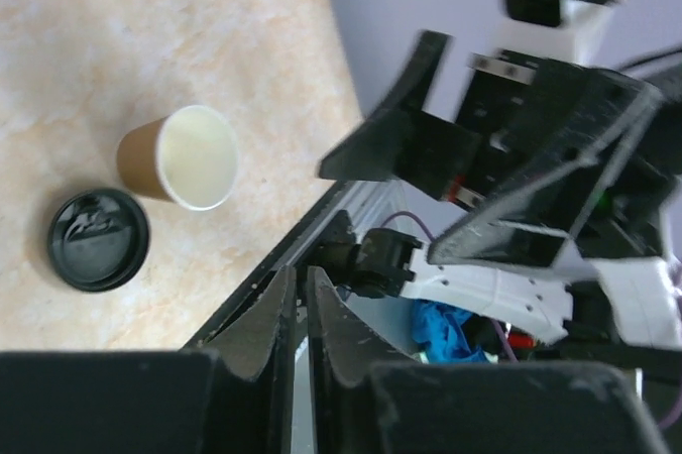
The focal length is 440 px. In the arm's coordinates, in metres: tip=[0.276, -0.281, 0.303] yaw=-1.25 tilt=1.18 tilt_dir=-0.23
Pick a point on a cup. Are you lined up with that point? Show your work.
Cup: at (179, 158)
Spot straight below the gripper: (0, 249)
Error right in the picture ≈ 0.140 m
Error up in the picture ≈ 0.084 m
Picture right, in the arm's axes = (cos(yaw), sin(yaw)) = (cos(-1.25), sin(-1.25)) = (0.315, -0.949)
Picture up, in the arm's axes = (-sin(yaw), cos(yaw)) = (0.949, 0.315)
Move = error right × picture right + error up × picture up = 0.140 × (0.315, -0.949) + 0.084 × (0.949, 0.315) = (0.124, -0.106) m
Goal = tip + move = (0.276, -0.281) + (0.124, -0.106) = (0.400, -0.387) m
Length of the move = √(0.124² + (-0.106)²) = 0.163 m
Lined up (within 0.02 m)? 0.163 ≥ 0.02, so no
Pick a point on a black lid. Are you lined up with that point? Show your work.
Black lid: at (99, 235)
Spot straight below the gripper: (0, 249)
Error right in the picture ≈ 0.076 m
Error up in the picture ≈ 0.011 m
Picture right, in the arm's axes = (cos(yaw), sin(yaw)) = (cos(-1.25), sin(-1.25)) = (0.315, -0.949)
Picture up, in the arm's axes = (-sin(yaw), cos(yaw)) = (0.949, 0.315)
Move = error right × picture right + error up × picture up = 0.076 × (0.315, -0.949) + 0.011 × (0.949, 0.315) = (0.034, -0.069) m
Goal = tip + move = (0.276, -0.281) + (0.034, -0.069) = (0.310, -0.350) m
Length of the move = √(0.034² + (-0.069)²) = 0.077 m
Lined up (within 0.02 m)? 0.077 ≥ 0.02, so no
